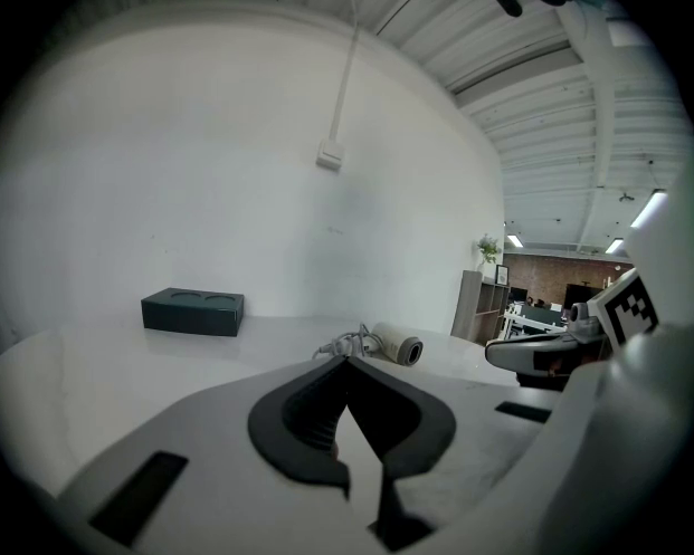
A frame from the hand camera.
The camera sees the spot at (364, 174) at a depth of 0.602 m.
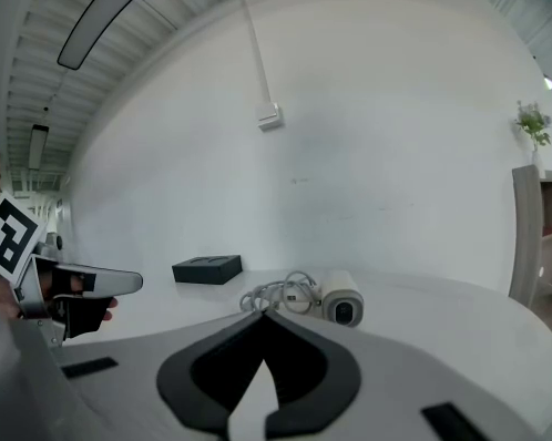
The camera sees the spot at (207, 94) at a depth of 0.673 m.
